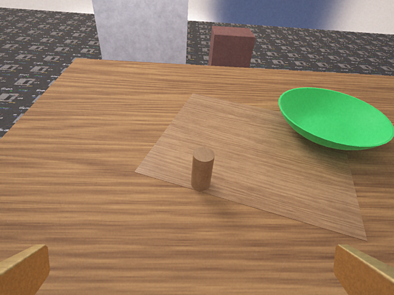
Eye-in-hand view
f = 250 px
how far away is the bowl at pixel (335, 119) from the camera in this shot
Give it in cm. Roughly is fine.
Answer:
From the viewpoint of this photo, the bowl at pixel (335, 119) is 46 centimeters away.
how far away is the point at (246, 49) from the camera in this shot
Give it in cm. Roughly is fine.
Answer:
From the viewpoint of this photo, the point at (246, 49) is 188 centimeters away.
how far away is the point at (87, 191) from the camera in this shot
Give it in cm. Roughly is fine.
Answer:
From the viewpoint of this photo, the point at (87, 191) is 30 centimeters away.
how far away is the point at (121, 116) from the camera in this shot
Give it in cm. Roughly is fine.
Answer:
From the viewpoint of this photo, the point at (121, 116) is 42 centimeters away.
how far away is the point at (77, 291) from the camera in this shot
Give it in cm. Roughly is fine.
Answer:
From the viewpoint of this photo, the point at (77, 291) is 21 centimeters away.
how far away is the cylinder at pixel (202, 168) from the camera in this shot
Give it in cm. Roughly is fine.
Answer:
From the viewpoint of this photo, the cylinder at pixel (202, 168) is 28 centimeters away.
